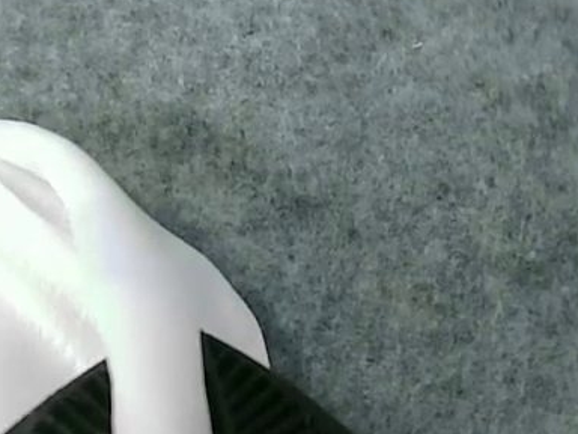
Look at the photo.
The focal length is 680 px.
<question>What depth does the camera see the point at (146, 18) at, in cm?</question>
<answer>16.6 cm.</answer>
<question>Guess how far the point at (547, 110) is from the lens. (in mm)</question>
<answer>174 mm.</answer>
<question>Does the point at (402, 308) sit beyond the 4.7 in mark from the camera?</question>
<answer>Yes.</answer>
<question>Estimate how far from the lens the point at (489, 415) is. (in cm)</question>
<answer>16.3 cm.</answer>
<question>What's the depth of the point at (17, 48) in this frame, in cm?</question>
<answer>16.2 cm.</answer>
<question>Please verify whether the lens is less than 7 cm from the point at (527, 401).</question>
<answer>No.</answer>
